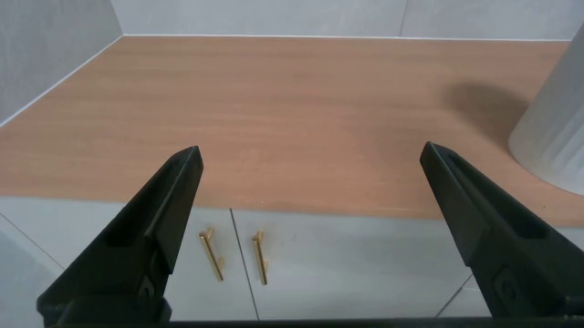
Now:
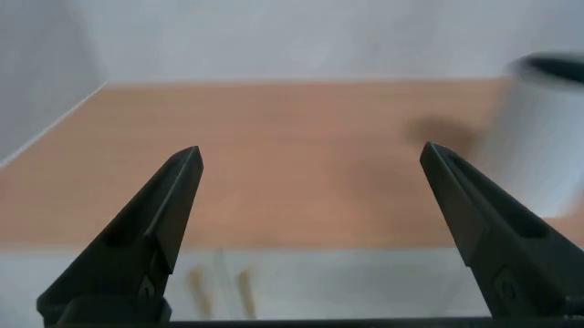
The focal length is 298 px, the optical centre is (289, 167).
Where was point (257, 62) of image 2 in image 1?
[281, 16]
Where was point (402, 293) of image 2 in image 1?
[422, 267]
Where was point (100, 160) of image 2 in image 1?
[115, 113]
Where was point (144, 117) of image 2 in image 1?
[161, 72]
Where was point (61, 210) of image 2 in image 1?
[75, 160]
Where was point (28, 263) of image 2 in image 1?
[44, 212]
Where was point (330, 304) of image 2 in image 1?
[345, 273]
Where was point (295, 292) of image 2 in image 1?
[309, 258]
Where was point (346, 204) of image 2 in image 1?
[369, 170]
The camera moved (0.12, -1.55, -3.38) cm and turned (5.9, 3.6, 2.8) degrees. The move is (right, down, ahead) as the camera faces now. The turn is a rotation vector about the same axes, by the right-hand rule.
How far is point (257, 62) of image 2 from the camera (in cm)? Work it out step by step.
In image 1: (281, 16)
Lens distortion: small
Corrected for the turn = (281, 16) rotated by (-5.9, -3.6, -2.8) degrees = (257, 53)
Disparity in y = 53 - 62 = -9 px, too small to triangulate
Depth ≈ 87.5 cm
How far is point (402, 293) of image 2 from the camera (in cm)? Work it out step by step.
In image 1: (422, 267)
Lens distortion: small
Corrected for the turn = (422, 267) rotated by (-5.9, -3.6, -2.8) degrees = (410, 293)
Disparity in x = 410 - 402 = 8 px, too small to triangulate
Depth ≈ 55.8 cm
